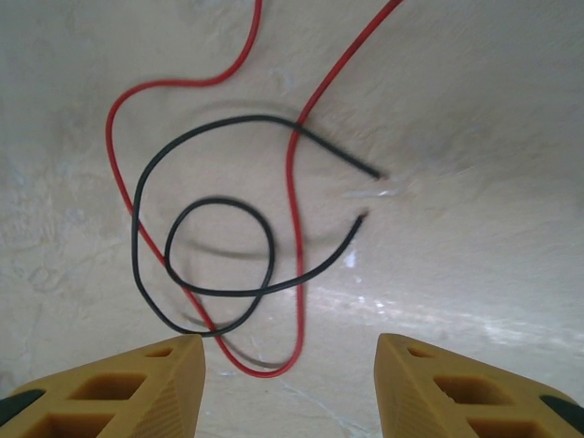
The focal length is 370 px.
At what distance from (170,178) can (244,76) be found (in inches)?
2.83

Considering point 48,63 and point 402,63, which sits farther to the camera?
point 48,63

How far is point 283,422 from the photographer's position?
0.21 metres

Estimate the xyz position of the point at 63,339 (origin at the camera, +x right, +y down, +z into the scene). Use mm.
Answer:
(-179, 95, 285)

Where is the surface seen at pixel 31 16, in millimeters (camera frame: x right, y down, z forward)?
(-163, -127, 228)

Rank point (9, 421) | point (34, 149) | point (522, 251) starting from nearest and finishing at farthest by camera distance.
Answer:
point (9, 421) → point (522, 251) → point (34, 149)

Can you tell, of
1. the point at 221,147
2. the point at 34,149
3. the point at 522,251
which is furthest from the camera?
the point at 34,149

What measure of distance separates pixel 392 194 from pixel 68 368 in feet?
0.94

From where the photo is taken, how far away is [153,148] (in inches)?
8.20

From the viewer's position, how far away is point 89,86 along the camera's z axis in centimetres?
21.9

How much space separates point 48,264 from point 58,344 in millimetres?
68

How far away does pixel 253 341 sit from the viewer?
207 millimetres

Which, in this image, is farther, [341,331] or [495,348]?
[341,331]

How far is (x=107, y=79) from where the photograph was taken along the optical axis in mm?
212

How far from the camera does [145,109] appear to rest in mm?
205

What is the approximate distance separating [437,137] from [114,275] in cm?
21.3

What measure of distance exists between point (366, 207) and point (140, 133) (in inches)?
5.36

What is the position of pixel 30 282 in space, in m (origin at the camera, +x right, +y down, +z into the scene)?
(-0.207, 0.051, 0.288)

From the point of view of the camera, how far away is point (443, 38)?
0.14 meters

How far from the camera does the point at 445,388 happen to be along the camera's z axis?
72 mm

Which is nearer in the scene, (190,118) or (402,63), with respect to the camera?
(402,63)

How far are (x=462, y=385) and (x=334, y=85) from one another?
12.6cm

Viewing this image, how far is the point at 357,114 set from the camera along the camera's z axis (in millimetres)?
158
